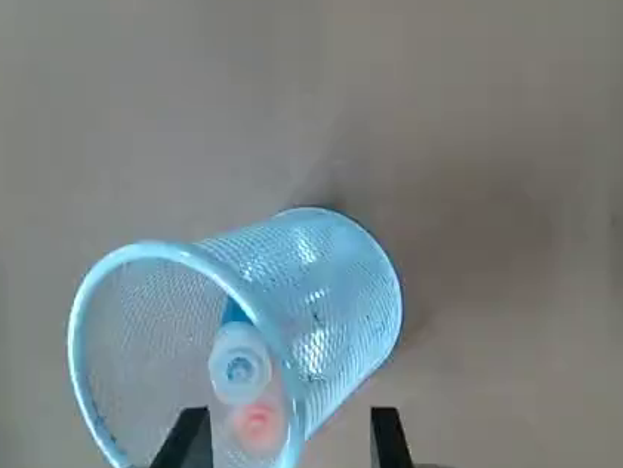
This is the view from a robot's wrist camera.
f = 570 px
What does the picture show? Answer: It shows a light blue mesh container tipped on its side with a couple of items inside, seen from above a robot gripper's dark fingers.
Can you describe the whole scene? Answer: A light blue mesh holder lies on its side on a plain greyish-brown surface. Inside it are a whitish item with a blue centre and a reddish one, both partly blurry. Two dark gripper fingers reach in from the bottom edge of the photo.
Given the spot at (296, 331) and the spot at (361, 458), return the one closer to the camera. Tell me briefly. Answer: Closer: the spot at (296, 331)
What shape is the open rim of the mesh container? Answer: The rim is round.
